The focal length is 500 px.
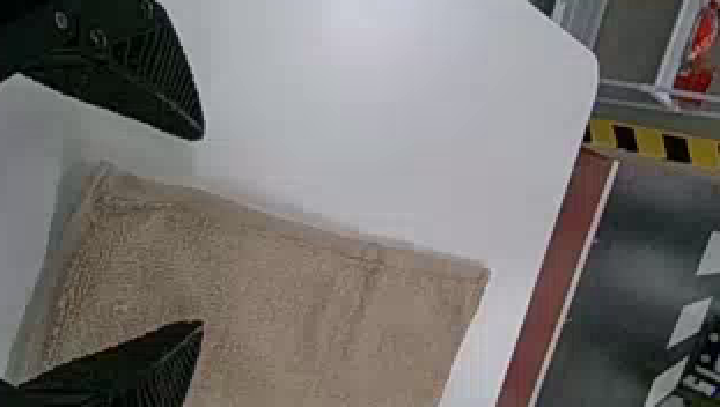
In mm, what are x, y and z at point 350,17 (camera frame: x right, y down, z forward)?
(-5, -98, 270)

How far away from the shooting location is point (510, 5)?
1.172 ft

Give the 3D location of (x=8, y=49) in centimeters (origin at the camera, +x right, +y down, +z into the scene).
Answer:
(-7.5, -3.3, 11.3)

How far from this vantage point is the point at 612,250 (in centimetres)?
323.0

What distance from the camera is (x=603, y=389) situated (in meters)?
4.103

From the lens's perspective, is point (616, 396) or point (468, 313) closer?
point (468, 313)

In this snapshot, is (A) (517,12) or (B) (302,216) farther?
(A) (517,12)

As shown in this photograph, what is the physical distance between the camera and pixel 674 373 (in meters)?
6.420

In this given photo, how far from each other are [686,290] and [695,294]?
0.738m

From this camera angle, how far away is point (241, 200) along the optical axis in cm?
25.6

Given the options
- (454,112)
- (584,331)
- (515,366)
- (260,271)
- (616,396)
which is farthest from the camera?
(616,396)

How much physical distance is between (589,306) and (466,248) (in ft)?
10.511

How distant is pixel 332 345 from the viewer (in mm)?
333

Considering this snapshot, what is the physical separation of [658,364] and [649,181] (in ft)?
10.534

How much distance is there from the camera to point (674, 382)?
6621mm

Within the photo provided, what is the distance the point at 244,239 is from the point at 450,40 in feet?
0.597

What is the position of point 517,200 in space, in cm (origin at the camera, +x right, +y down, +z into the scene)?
(14.0, -0.3, 44.0)

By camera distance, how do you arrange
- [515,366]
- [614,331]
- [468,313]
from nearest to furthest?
[468,313], [515,366], [614,331]

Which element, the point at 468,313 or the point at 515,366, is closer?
the point at 468,313

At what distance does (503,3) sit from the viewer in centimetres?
35.1

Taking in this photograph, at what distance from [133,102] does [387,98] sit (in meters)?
0.172

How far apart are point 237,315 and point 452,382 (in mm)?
265

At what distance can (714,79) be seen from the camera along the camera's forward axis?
172.4 cm
